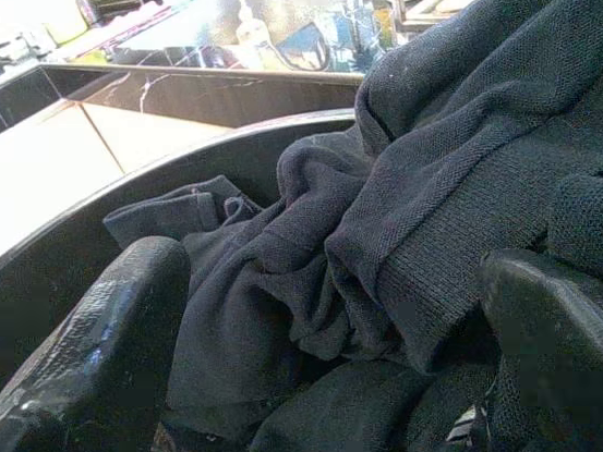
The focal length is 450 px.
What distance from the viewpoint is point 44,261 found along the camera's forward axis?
0.796 feet

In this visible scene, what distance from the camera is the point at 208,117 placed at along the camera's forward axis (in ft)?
2.28

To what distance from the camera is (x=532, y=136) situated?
11.6 centimetres

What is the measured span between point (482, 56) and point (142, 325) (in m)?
0.13

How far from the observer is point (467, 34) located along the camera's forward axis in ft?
0.48

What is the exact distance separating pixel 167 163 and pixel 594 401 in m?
0.23

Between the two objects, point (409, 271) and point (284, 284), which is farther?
point (284, 284)

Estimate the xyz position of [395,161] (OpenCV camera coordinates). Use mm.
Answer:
(29, -20, 138)

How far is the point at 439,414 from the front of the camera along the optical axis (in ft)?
0.45

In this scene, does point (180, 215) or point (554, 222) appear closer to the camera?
point (554, 222)

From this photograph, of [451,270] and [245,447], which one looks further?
[245,447]

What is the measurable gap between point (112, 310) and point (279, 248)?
0.10 m

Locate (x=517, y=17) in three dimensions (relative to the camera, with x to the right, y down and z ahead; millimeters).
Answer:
(68, -66, 138)

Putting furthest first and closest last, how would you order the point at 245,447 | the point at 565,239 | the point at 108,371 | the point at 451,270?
the point at 245,447 > the point at 451,270 > the point at 565,239 > the point at 108,371

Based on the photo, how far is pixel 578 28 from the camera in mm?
115

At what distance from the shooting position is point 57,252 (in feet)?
0.81

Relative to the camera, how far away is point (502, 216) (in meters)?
0.11

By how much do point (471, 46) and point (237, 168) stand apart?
0.14 m

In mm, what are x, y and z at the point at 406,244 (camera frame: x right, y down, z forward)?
(27, 5, 117)

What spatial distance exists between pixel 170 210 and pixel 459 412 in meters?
0.17

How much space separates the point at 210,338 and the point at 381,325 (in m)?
0.07

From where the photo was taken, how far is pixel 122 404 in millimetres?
65

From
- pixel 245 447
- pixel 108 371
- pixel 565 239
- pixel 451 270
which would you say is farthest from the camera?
pixel 245 447
